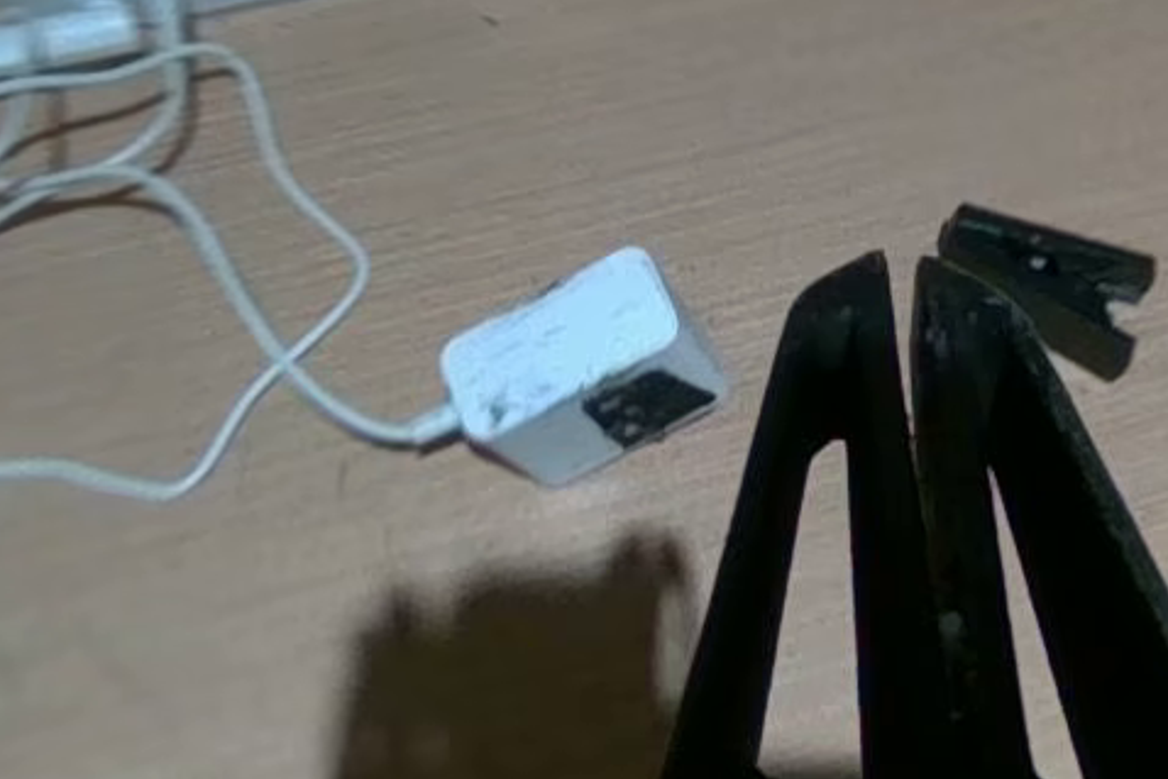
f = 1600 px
[INFO] width of the scuffed white cube-shaped power adapter in scene: 6 cm
[INFO] range to the scuffed white cube-shaped power adapter: 38 cm
